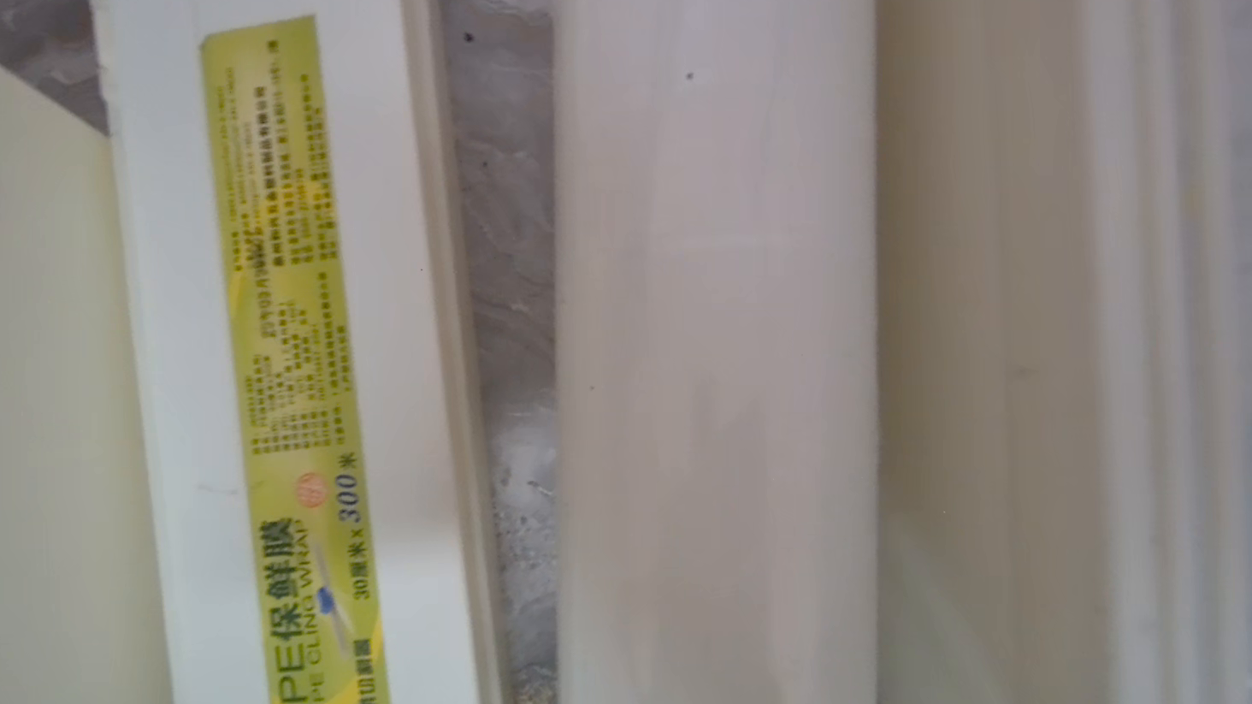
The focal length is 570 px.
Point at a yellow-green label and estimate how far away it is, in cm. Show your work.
Pixel: (263, 78)
Opposite edges: (249, 492), (368, 479)
Apparent size = sqrt((368 - 249)^2 + (492 - 479)^2) = 120 px
Real size ≈ 2.9 cm
Distance from the camera = focal length * real size / apparent size = 570 * 2.9 / 120 = 13.8 cm
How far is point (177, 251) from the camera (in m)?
0.138
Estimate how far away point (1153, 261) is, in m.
0.091
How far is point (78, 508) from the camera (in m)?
0.136
